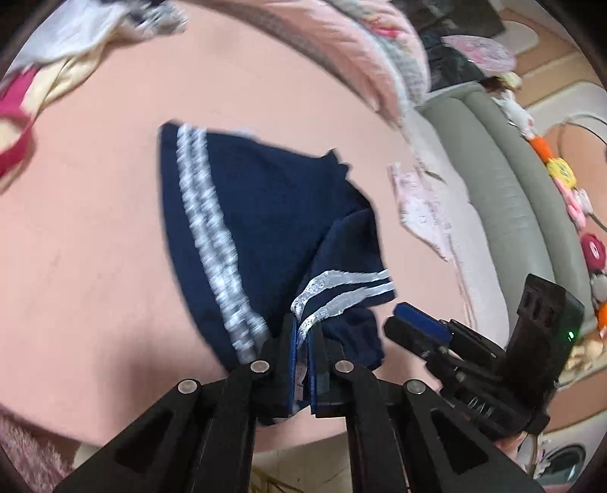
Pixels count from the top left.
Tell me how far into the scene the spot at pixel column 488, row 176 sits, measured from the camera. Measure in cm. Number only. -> 76.2
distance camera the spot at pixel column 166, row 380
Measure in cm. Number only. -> 11.7
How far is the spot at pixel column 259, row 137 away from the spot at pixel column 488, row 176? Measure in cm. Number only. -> 107.9
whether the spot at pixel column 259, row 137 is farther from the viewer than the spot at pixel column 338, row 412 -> yes
